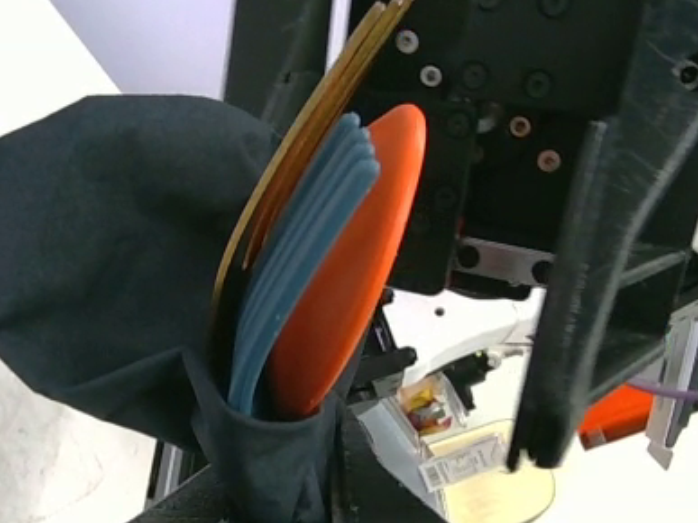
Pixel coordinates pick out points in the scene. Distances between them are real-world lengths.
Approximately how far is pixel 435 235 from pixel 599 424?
9.074ft

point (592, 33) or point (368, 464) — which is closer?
point (368, 464)

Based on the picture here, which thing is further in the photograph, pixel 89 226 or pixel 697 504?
pixel 697 504

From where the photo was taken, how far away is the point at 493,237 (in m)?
0.187

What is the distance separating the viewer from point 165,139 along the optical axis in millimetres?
111

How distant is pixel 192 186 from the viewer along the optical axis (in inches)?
4.33

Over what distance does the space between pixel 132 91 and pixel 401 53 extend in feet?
1.907

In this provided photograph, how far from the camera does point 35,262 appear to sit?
111 millimetres

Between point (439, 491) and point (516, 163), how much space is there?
2.873 feet

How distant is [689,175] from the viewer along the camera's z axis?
0.152m

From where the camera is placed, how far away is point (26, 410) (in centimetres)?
35.4

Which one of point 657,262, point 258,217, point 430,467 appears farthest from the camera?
point 430,467

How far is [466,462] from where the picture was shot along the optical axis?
949mm

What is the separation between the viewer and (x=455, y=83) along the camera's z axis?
175 millimetres

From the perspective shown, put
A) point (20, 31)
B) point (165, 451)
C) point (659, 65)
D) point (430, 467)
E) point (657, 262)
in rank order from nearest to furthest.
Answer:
point (659, 65)
point (657, 262)
point (165, 451)
point (20, 31)
point (430, 467)

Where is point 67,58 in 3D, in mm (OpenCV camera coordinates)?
(-223, -160, 575)

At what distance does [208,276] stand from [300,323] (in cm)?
2.4

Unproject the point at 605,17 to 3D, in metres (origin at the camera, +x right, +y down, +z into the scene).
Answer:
(0.055, -0.052, 0.160)

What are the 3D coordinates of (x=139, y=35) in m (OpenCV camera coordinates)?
(-0.195, -0.209, 0.677)

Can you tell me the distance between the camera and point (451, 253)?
0.598 feet

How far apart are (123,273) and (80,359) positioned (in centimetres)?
1.6

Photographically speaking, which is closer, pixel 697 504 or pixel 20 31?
pixel 20 31
